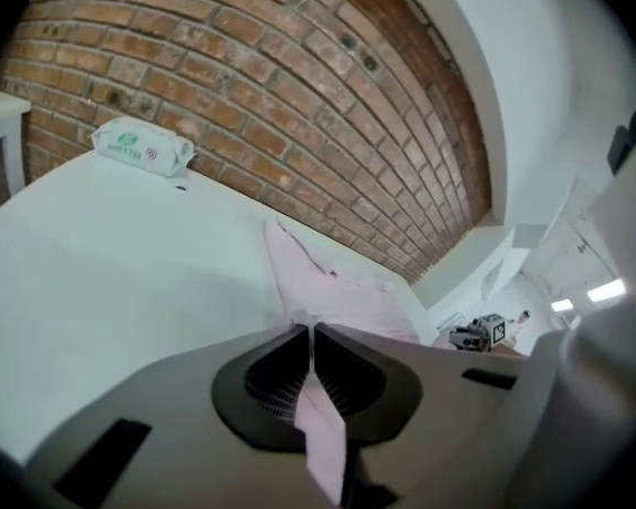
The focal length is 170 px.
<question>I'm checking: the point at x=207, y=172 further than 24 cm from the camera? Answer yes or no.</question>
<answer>yes</answer>
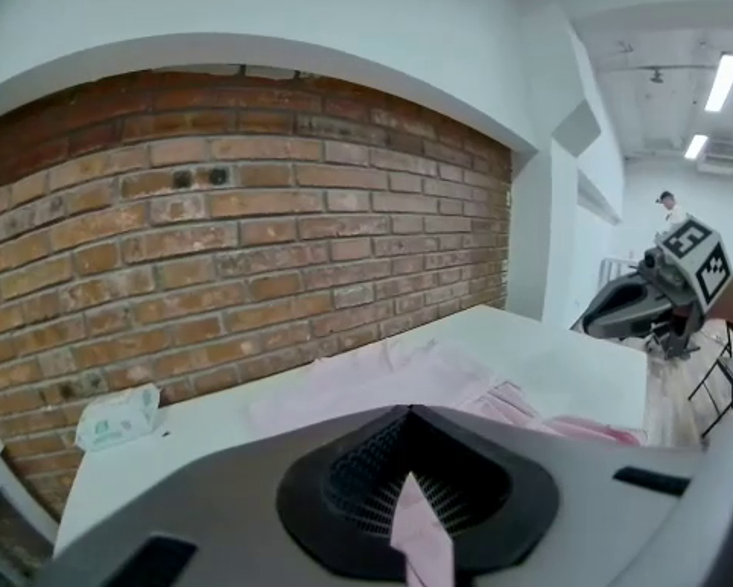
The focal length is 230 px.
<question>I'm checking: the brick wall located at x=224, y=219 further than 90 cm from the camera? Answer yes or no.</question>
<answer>no</answer>
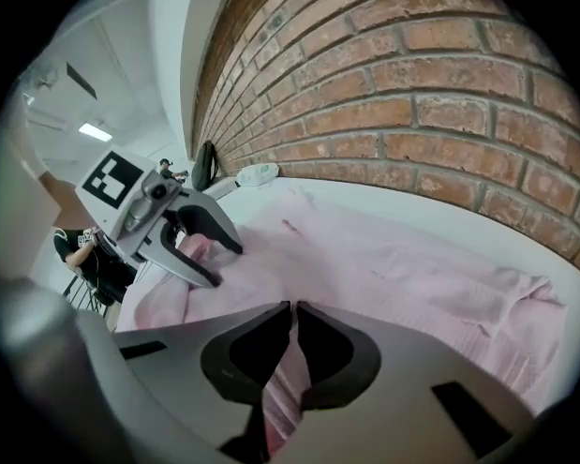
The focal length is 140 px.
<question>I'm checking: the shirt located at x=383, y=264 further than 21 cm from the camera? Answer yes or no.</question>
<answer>no</answer>
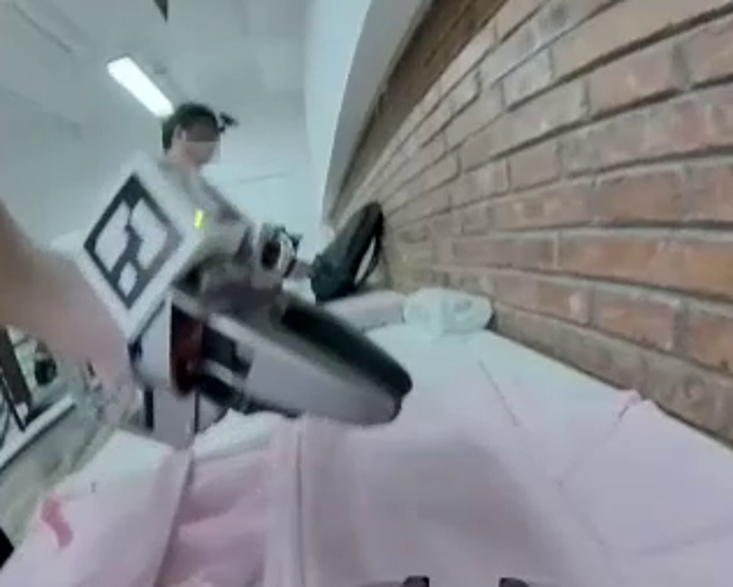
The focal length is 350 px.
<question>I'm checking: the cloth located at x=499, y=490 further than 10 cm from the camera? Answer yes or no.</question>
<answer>yes</answer>
